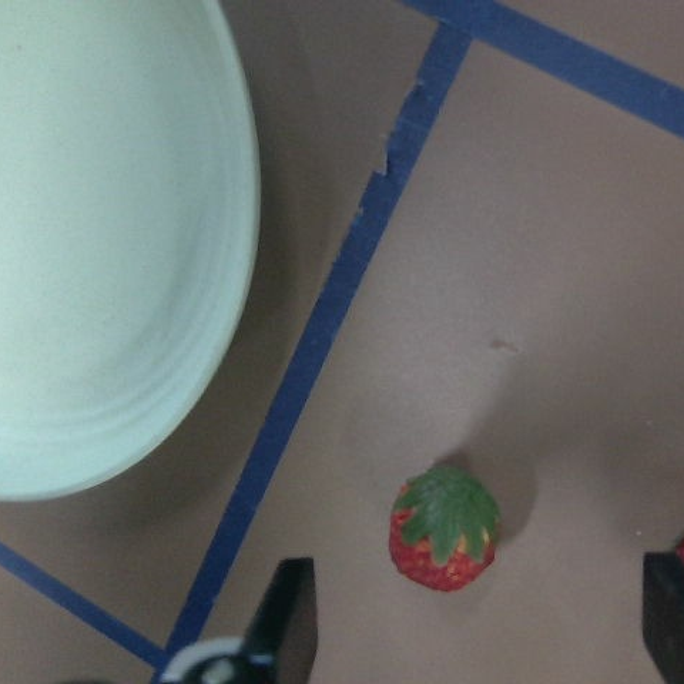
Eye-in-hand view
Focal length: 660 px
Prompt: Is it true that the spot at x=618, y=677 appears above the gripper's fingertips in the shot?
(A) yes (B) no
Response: B

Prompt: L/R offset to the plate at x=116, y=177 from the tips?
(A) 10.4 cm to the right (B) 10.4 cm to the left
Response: B

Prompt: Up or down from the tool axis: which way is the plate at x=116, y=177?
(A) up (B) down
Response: A

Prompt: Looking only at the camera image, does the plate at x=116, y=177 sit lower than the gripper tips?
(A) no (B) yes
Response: A

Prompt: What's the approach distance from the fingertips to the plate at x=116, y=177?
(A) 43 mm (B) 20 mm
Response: A

